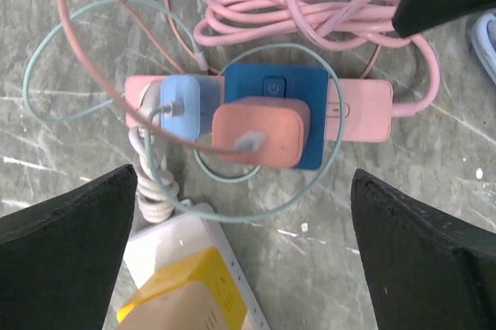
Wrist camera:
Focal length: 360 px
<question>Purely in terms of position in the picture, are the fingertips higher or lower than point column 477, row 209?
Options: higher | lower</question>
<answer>higher</answer>
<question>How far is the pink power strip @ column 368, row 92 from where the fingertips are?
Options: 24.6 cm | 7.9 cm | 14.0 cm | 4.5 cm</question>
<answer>14.0 cm</answer>
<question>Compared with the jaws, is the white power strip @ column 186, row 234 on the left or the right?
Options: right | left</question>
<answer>left</answer>
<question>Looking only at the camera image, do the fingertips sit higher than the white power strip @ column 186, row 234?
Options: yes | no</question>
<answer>yes</answer>
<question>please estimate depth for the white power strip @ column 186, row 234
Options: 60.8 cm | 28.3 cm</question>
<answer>28.3 cm</answer>
